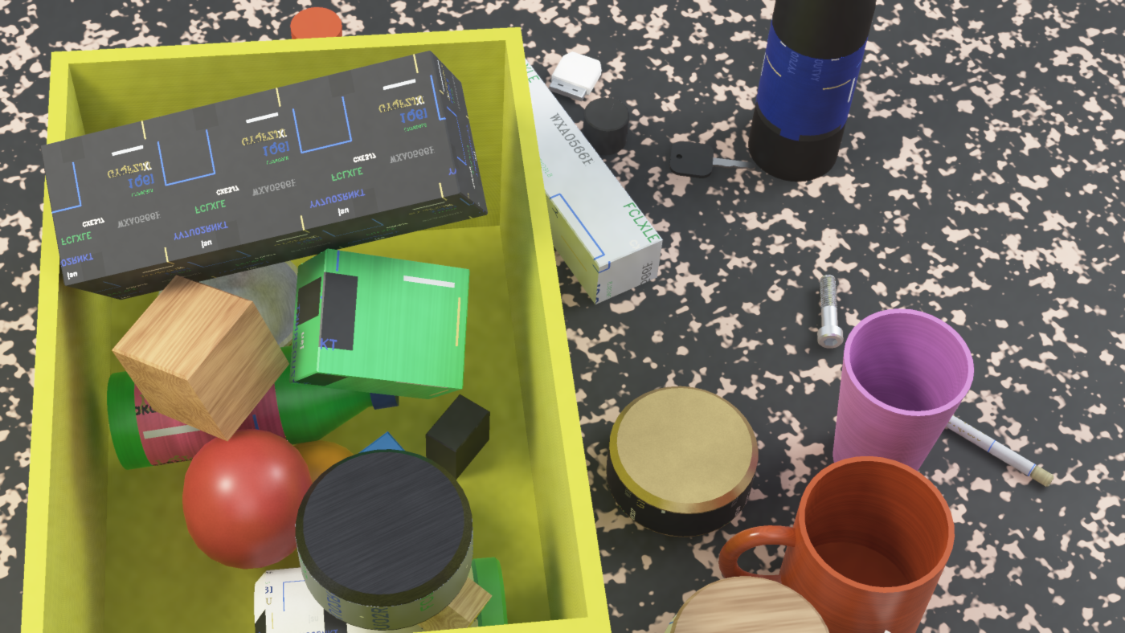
1. which of the plug near (575, 75) and the box near (379, 325) does the camera see from farther away
the plug
2. how far between the plug near (575, 75) and the cup near (902, 378)
32.7 cm
3. Distance of point (214, 614) relative to point (1007, 475)?
46.4 cm
4. Estimate how far from the lens the can near (681, 461) is.
104.9 cm
5. How far from the can near (681, 461) is the box near (379, 325)?
19.9 cm
